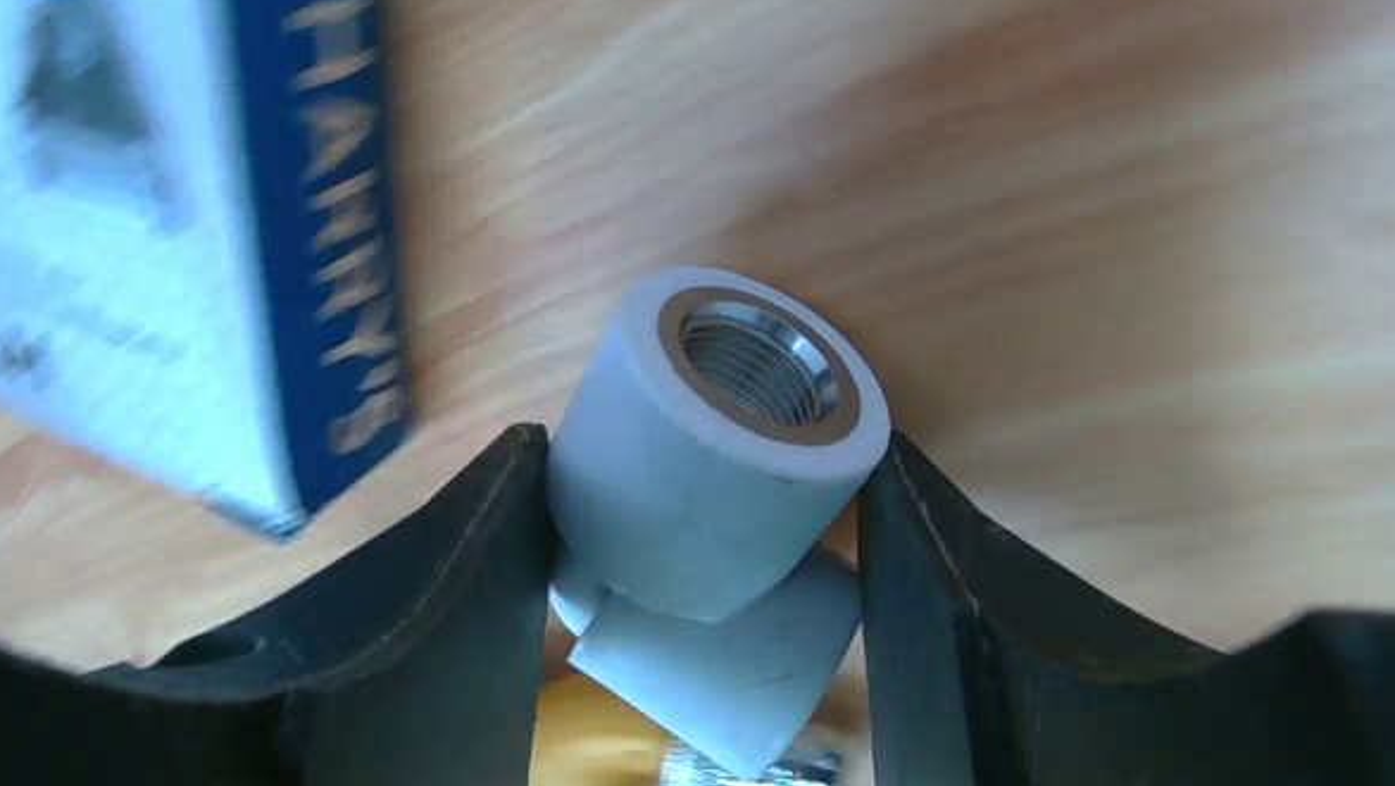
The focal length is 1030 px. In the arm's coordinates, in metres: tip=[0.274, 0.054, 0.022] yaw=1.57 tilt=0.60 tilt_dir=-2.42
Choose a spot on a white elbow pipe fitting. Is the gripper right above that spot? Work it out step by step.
White elbow pipe fitting: at (720, 472)
Spot straight below the gripper: (665, 448)
Gap right in the image ~ 0.021 m
Gap up in the image ~ 0.018 m (as if seen from straight overhead; perspective puts the point's pixel below the landing spot)
Image right, in the arm's axes = (cos(yaw), sin(yaw)) = (cos(1.57), sin(1.57)) = (0.001, 1.000)
Image up, in the arm's axes = (-sin(yaw), cos(yaw)) = (-1.000, 0.001)
Move = gap right * image right + gap up * image up = 0.021 * (0.001, 1.000) + 0.018 * (-1.000, 0.001) = (-0.018, 0.021) m
New position = tip + move = (0.274, 0.054) + (-0.018, 0.021) = (0.256, 0.075) m
Length of the move = sqrt((-0.018)**2 + 0.021**2) = 0.028 m
Lined up (within 0.02 m)? 0.028 >= 0.02, so no
